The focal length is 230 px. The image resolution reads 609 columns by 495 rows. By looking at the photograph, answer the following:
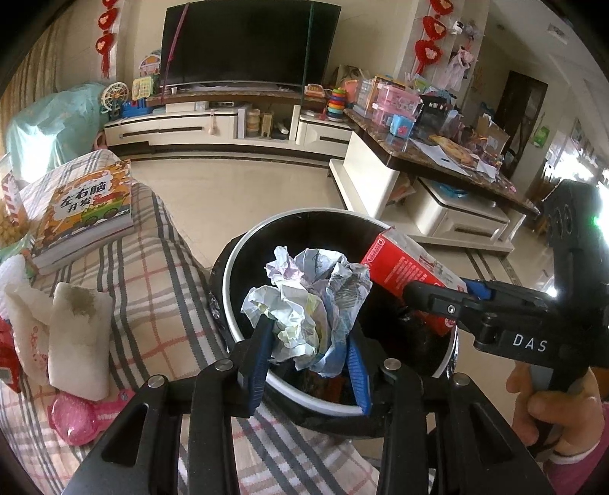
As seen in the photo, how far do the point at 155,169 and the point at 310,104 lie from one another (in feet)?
3.590

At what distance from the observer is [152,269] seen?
179mm

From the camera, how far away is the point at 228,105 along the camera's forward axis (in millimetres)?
1258

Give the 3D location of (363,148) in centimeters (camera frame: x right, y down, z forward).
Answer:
(26.6, -54.9, 101.9)

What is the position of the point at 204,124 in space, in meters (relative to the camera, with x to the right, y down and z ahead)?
(-0.679, -0.905, 1.238)

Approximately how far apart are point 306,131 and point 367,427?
1.554 m

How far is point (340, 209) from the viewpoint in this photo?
0.248m

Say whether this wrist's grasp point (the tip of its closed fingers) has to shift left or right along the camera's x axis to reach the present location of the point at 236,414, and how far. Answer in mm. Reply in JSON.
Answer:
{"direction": "left", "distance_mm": 24}

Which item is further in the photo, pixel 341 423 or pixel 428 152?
pixel 428 152

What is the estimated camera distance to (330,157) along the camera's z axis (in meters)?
1.478

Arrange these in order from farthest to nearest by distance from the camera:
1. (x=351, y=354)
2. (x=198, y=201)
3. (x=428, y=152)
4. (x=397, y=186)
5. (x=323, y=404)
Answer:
(x=198, y=201), (x=397, y=186), (x=428, y=152), (x=323, y=404), (x=351, y=354)

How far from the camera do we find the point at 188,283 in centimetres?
17.9

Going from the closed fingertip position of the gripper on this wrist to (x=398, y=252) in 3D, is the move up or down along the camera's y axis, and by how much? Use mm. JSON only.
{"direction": "up", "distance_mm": 41}

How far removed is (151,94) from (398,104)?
163.7 centimetres

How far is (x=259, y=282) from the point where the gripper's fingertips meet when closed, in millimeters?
92

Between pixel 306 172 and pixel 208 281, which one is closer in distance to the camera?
pixel 208 281

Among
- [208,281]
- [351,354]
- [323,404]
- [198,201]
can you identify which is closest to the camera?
[351,354]

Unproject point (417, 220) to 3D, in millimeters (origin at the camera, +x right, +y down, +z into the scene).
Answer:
(513, -198, 1011)

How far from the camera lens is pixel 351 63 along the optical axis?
1.256 m

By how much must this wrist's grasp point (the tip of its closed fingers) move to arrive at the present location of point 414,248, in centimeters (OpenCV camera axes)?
(7.7, -4.5, 2.7)

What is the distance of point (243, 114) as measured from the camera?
1.256 meters

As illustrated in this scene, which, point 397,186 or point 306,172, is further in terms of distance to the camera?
point 306,172

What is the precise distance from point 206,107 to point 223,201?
78.2 cm

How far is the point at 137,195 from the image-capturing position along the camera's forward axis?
257mm

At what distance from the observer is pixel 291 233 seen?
0.783 feet

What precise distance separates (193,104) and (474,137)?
6.126 ft

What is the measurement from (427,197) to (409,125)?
33.1 cm
